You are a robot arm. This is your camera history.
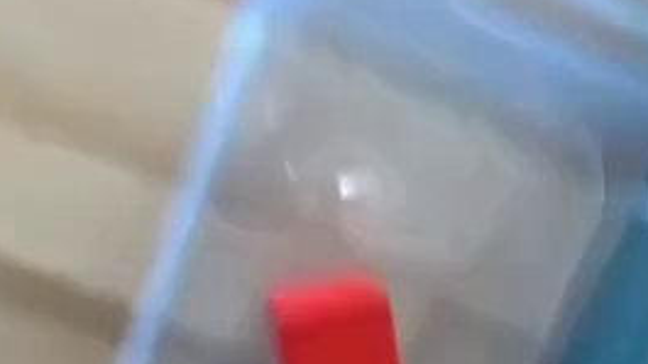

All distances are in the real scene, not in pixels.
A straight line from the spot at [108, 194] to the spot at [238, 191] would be 0.036 m long.
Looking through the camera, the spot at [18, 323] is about 0.216 m away.
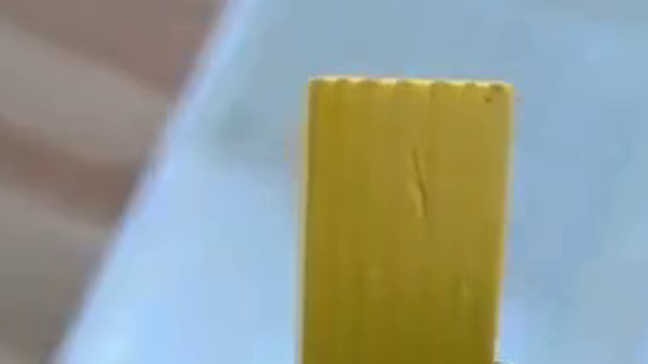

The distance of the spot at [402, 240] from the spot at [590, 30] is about 0.215 m.
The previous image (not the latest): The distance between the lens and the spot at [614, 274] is 0.249 m.
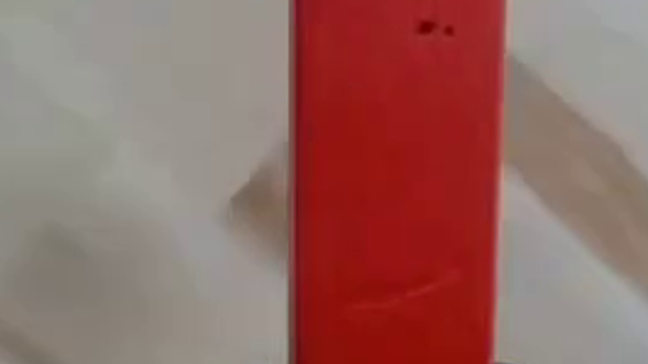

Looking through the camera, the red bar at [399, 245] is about 0.088 m away.
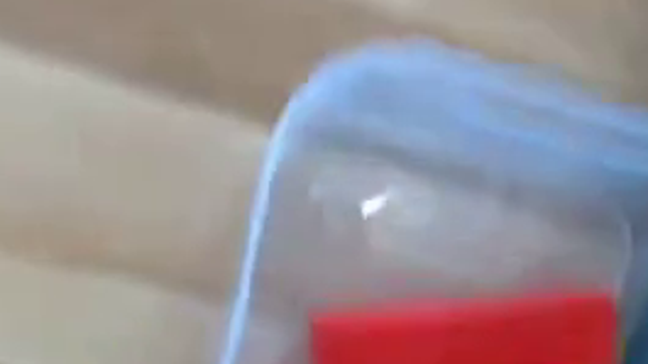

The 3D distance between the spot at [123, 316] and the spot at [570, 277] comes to 0.138 m.
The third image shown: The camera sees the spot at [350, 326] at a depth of 0.088 m.
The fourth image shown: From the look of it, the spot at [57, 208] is 0.222 m from the camera.
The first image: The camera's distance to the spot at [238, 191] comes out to 0.228 m.
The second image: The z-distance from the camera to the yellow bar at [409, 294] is 0.090 m.
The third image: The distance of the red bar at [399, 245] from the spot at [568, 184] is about 0.086 m.
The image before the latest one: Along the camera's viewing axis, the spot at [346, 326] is 0.088 m out.
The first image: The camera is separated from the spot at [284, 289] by 0.231 m.
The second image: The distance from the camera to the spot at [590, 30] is 0.280 m.
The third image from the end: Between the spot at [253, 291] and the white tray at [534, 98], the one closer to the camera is the spot at [253, 291].
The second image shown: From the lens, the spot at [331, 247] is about 0.090 m away.
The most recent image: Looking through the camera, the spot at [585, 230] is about 0.250 m away.
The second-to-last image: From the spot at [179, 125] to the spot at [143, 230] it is 0.022 m.
